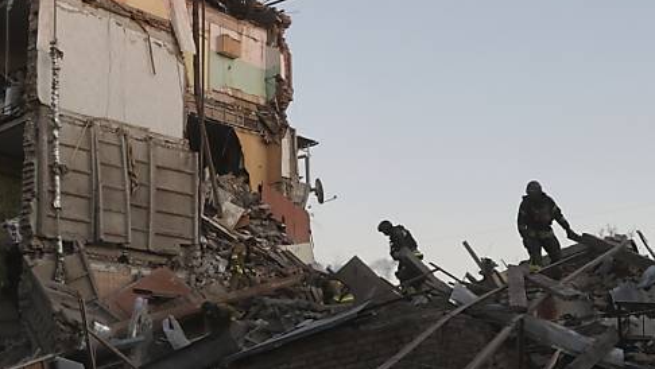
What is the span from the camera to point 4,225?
1792 centimetres

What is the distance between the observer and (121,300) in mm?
15921

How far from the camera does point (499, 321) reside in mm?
8770

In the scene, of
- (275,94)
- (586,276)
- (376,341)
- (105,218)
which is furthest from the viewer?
(275,94)

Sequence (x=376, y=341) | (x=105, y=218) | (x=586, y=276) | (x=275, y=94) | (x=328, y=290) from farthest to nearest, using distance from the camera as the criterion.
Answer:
(x=275, y=94), (x=105, y=218), (x=328, y=290), (x=586, y=276), (x=376, y=341)

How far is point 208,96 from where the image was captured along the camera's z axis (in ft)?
77.0

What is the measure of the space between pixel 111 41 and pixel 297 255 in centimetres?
610

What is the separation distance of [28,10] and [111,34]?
149 cm

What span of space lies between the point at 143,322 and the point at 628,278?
656 cm

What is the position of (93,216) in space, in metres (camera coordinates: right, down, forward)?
(-4.06, 0.57, 18.49)

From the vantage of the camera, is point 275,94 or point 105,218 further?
point 275,94

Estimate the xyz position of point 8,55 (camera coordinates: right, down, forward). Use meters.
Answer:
(-6.00, -2.43, 20.33)

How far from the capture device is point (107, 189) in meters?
18.9

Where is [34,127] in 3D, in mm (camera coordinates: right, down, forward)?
(-4976, -965, 18232)

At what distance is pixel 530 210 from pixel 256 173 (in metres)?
11.8

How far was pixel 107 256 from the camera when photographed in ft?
61.1

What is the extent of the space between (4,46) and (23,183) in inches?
133

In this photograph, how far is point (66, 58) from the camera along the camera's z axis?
1895 cm

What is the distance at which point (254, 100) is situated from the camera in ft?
81.0

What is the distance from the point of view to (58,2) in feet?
62.3

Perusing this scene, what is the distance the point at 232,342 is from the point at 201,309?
251cm

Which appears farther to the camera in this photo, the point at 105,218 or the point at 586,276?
the point at 105,218

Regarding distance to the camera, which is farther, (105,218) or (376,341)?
(105,218)
